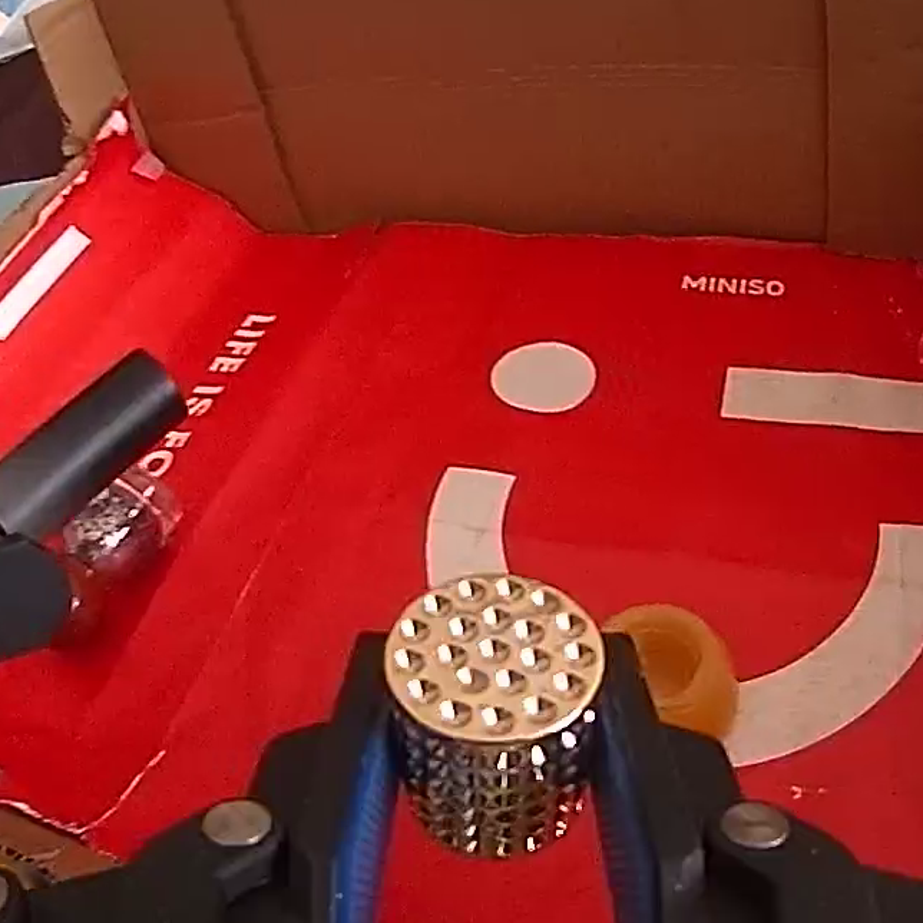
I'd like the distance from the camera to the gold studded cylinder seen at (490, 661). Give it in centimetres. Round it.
10
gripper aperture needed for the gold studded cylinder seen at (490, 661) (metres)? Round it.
0.02
